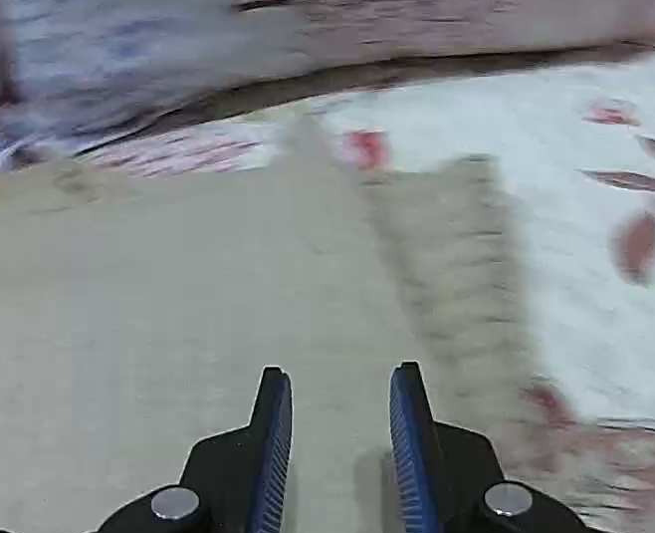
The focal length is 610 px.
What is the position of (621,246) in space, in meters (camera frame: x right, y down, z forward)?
(0.098, -0.006, 0.190)

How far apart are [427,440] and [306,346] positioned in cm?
8.4

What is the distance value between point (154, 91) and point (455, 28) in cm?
15.2

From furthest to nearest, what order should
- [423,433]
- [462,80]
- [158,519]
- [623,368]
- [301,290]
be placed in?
[462,80], [301,290], [623,368], [423,433], [158,519]

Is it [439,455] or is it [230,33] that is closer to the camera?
[439,455]

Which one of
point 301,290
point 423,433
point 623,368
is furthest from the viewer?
point 301,290

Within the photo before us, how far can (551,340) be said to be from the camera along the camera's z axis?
170 millimetres

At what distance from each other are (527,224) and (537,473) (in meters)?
0.092

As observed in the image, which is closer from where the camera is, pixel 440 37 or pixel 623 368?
pixel 623 368

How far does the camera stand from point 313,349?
0.179 meters

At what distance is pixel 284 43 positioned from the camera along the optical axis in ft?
0.930

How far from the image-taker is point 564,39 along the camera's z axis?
0.918 feet

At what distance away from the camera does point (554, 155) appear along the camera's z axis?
0.228 metres

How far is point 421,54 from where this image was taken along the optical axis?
0.290 m

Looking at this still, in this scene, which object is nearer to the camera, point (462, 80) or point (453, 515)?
point (453, 515)

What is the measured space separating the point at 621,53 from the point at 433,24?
0.099 m

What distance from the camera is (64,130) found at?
0.307m

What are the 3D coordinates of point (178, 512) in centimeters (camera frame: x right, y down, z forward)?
(-2.0, 3.4, 7.8)

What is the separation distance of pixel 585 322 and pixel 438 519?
111 millimetres

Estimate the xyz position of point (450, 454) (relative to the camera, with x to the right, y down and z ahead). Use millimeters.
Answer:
(19, 30, 95)

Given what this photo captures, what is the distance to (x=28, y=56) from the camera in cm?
27.7

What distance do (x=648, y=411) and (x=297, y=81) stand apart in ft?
0.749

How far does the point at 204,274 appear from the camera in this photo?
20.9 cm
